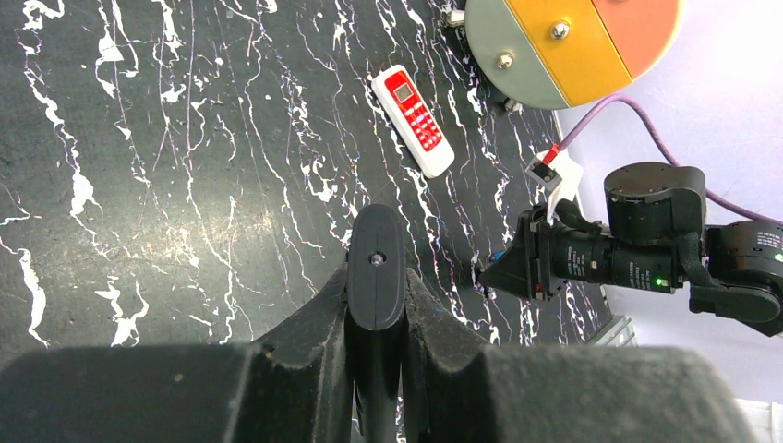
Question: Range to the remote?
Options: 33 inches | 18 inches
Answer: 18 inches

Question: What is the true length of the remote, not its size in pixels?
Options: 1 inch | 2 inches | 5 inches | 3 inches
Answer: 5 inches

